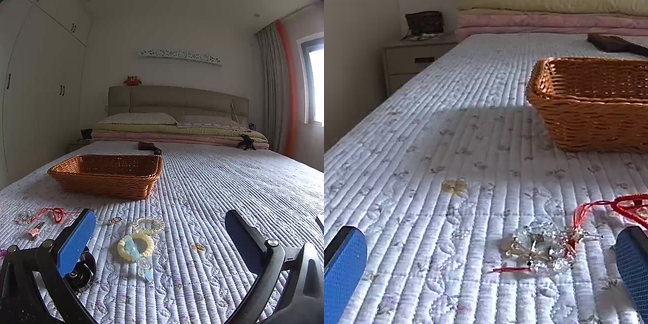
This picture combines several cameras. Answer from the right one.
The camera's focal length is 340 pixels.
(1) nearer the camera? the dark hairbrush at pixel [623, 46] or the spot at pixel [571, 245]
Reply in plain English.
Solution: The spot at pixel [571, 245] is the nearer one.
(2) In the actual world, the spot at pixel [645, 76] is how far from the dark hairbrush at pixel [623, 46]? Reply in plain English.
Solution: Around 0.469 meters.
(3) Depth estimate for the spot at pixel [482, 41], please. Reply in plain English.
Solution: About 1.025 meters from the camera.
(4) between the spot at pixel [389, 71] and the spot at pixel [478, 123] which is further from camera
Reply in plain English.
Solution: The spot at pixel [389, 71] lies farther out.
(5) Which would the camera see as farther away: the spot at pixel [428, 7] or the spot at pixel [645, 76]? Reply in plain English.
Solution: It would be the spot at pixel [428, 7].
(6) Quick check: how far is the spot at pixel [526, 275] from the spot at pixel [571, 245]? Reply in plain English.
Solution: It's about 0.037 meters.
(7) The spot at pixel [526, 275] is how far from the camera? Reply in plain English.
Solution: Its depth is about 0.198 meters.
